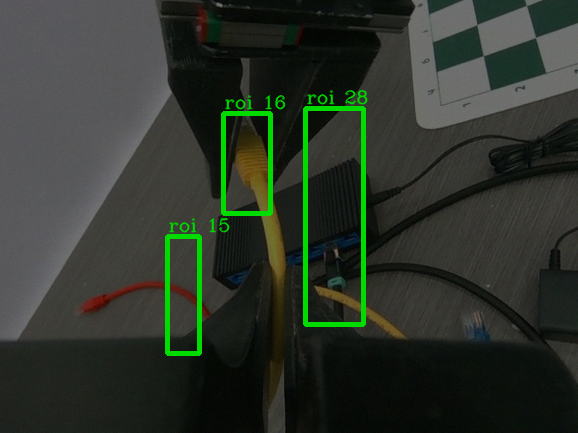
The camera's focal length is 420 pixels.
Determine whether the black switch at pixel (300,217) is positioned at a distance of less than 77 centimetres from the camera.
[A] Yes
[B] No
[A]
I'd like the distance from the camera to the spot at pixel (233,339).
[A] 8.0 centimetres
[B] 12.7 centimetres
[A]
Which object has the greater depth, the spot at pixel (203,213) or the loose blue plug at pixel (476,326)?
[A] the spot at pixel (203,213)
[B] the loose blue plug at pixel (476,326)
[A]
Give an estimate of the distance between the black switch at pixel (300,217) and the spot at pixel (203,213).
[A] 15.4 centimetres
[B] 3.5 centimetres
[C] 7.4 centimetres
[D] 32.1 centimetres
[A]
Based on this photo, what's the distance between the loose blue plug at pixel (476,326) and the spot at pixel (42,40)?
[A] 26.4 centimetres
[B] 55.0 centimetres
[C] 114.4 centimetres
[B]
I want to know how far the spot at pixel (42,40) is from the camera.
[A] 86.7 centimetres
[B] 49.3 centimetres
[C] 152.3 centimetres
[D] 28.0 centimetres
[B]
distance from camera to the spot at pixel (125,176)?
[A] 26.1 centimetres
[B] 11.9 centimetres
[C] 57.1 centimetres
[C]
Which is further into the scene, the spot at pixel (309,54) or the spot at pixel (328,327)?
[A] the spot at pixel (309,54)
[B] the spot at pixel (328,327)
[A]
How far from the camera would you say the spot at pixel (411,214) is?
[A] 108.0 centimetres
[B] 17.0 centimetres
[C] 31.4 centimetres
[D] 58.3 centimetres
[C]
